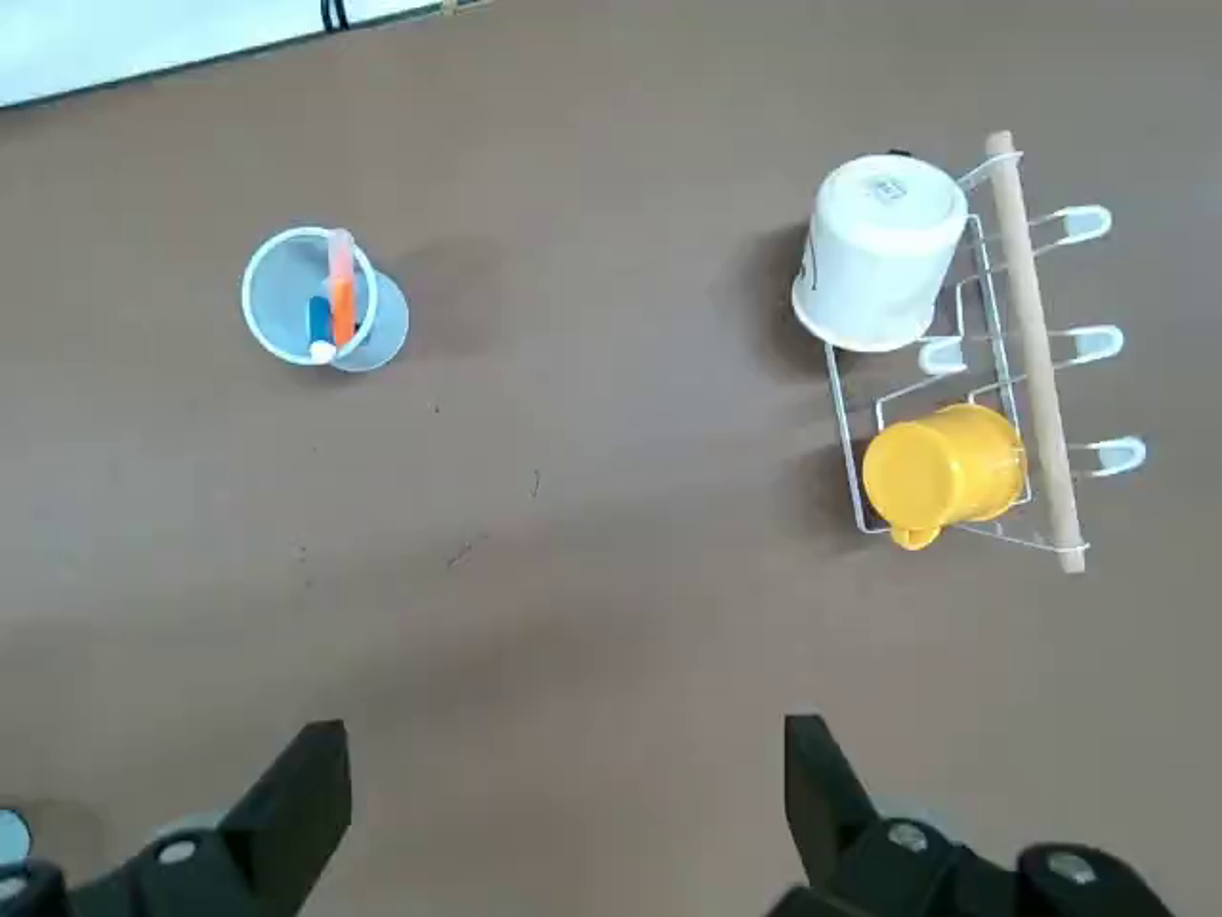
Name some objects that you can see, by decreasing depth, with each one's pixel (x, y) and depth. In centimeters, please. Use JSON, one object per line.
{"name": "white mug rack", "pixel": [1018, 348], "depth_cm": 57.3}
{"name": "blue marker", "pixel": [319, 323], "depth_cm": 51.4}
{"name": "light blue cup", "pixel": [279, 281], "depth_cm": 50.5}
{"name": "orange marker", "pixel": [340, 245], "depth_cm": 46.4}
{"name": "yellow mug", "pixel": [965, 461], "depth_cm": 42.4}
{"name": "white mug", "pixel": [884, 232], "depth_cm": 41.9}

